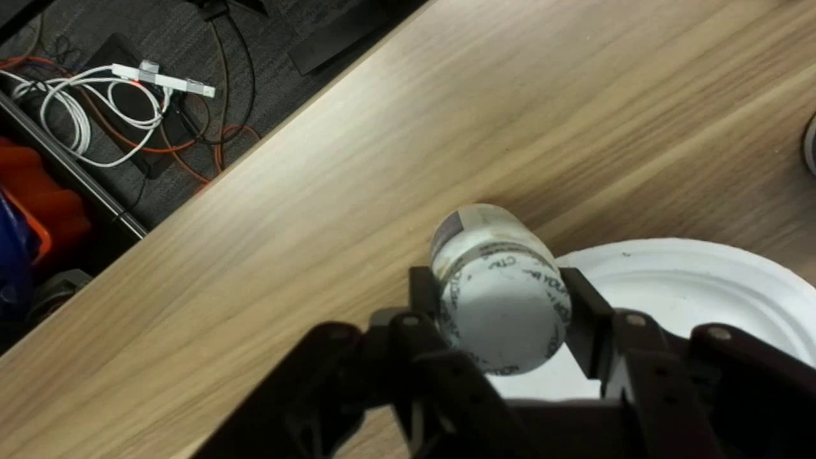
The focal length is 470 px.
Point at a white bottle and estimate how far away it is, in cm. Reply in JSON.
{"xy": [505, 313], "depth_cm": 14.2}
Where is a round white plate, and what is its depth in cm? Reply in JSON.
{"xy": [695, 282], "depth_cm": 22.9}
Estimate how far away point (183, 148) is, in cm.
135.9
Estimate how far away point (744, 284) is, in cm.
21.7
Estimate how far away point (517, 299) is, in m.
0.141
